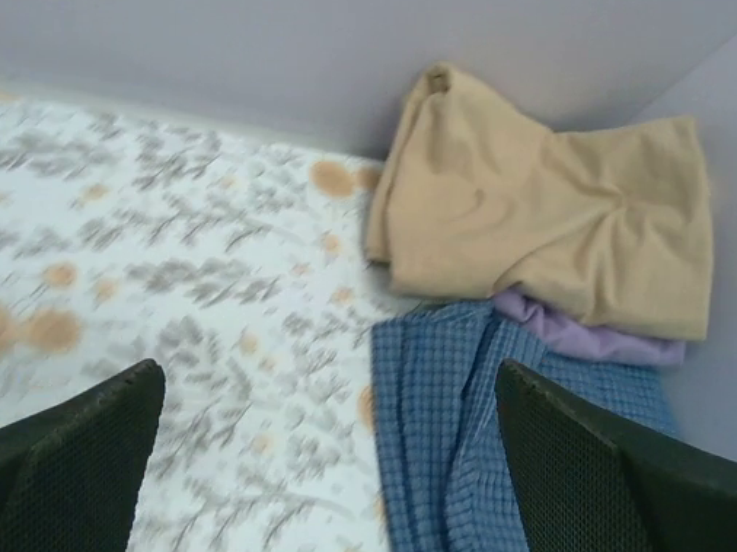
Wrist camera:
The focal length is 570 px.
distance from camera to the lavender t-shirt at pixel (587,334) in meters? 0.477 metres
Can you tell how far the point at (168,401) is from the camera in meters? 0.341 metres
How distant is the lavender t-shirt at pixel (587,334) from the rumpled tan t-shirt at pixel (551,213) in meters? 0.107 metres
